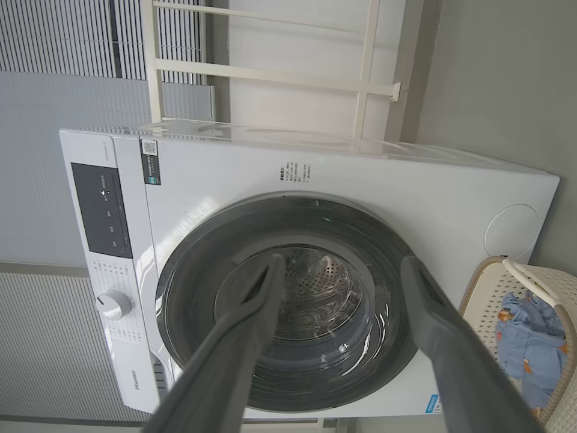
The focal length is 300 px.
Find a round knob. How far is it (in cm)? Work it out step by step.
Location: (114, 305)
Edges: (102, 293), (124, 315)
Size in pixels = √((124 − 102)² + (315 − 293)²) = 31 px
Physical size ≈ 5.2 cm
Depth = focal length × physical size ÷ size in pixels = 300 × 5.2 ÷ 31 = 50.3 cm
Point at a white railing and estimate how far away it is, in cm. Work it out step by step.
Location: (360, 86)
Edges: (146, 69), (371, 69)
Size in pixels = 371 − 146 = 225 px
Physical size ≈ 74.0 cm
Depth = focal length × physical size ÷ size in pixels = 300 × 74.0 ÷ 225 = 98.7 cm
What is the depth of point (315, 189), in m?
0.452
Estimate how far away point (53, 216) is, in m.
1.129
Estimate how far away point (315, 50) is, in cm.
113.4
